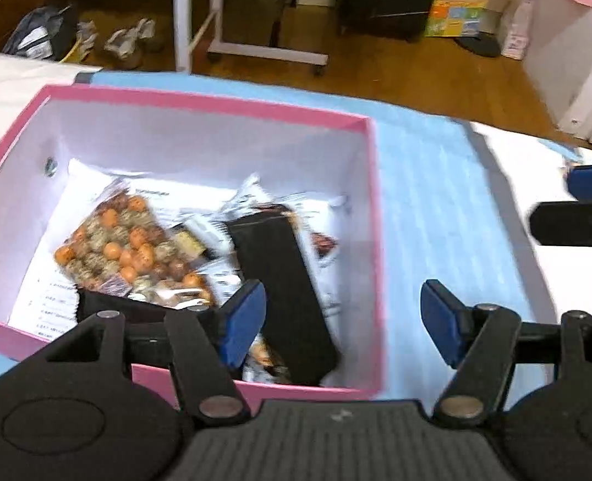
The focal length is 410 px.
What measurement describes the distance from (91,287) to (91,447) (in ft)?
0.852

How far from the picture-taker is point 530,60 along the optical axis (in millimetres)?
1392

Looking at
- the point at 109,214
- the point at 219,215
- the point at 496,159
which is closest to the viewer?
the point at 109,214

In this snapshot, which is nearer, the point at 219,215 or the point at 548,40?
the point at 219,215

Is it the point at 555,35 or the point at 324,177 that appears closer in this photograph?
the point at 324,177

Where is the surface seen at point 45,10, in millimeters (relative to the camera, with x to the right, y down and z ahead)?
(-652, -544, 769)

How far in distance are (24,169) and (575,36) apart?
158.7 centimetres

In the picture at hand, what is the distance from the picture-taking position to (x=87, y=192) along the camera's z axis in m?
0.360

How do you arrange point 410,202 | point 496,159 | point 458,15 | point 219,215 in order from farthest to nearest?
point 458,15, point 496,159, point 410,202, point 219,215

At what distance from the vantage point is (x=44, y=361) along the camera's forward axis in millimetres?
72

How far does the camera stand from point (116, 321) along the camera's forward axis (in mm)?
94

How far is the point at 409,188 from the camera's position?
0.407 metres

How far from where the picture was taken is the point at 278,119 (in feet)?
1.004

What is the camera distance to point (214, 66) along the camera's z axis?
3.903 ft

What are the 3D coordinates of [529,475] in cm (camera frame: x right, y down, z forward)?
(3.1, 3.5, 4.4)

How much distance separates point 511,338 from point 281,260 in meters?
0.198

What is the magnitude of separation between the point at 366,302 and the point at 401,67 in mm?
1285

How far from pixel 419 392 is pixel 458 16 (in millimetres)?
1606

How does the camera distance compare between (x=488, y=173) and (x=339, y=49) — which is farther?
(x=339, y=49)

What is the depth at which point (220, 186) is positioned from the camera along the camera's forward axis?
37.5 centimetres

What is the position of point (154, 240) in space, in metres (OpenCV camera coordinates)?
(-0.108, 0.002, 0.299)

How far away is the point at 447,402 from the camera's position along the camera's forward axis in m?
0.063

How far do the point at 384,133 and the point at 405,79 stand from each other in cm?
95.9
